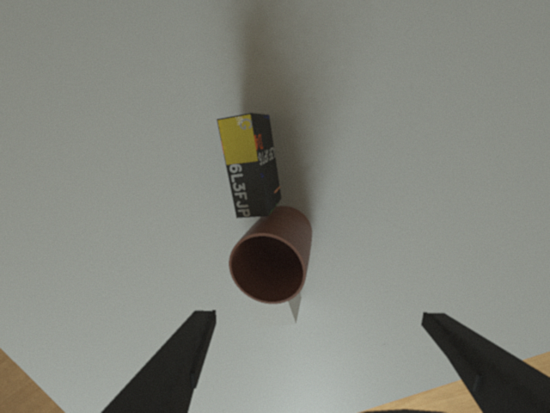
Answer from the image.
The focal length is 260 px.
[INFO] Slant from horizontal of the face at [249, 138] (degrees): 2
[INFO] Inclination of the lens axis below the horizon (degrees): 68
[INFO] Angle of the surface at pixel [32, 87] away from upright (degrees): 90
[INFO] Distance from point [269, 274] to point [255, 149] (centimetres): 9.3
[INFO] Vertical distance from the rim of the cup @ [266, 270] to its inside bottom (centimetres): 5.4
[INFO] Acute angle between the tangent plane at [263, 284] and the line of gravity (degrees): 1
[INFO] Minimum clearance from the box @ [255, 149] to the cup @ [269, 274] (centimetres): 0.4
